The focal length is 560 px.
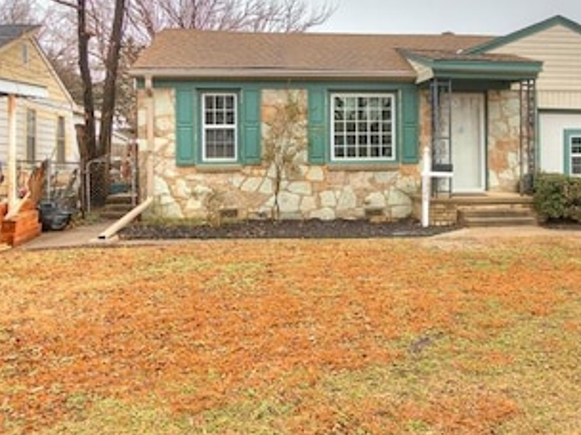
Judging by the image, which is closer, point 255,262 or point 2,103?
point 255,262

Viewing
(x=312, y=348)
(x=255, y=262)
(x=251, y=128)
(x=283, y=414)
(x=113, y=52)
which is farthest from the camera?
(x=113, y=52)

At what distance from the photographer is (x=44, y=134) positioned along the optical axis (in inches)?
639

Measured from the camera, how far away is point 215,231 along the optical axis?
33.2 ft

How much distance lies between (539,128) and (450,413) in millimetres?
10103

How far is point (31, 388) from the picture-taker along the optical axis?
3.82 m

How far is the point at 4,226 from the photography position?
9.74 meters

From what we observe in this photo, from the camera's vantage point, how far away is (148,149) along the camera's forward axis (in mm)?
11211

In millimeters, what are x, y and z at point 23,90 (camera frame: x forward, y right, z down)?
(9774, -4178, -2135)

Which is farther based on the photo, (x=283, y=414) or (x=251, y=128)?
(x=251, y=128)

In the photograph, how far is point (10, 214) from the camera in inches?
385

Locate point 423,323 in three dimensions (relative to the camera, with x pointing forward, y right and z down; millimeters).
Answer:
(4560, 1098, 837)

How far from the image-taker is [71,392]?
146 inches

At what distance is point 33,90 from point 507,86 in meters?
8.66

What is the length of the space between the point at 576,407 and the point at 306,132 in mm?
8450

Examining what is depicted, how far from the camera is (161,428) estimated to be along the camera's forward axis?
313 cm

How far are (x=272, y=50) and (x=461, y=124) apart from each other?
4350 millimetres

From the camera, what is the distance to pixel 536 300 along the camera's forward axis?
5.01m

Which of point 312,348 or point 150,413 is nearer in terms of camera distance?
point 150,413

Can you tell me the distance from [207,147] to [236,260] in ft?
13.6

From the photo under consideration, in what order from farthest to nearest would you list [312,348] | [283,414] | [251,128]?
[251,128] → [312,348] → [283,414]

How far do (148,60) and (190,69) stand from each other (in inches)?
39.5

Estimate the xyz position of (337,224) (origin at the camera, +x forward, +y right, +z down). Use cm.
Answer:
(1066, 94, 8)
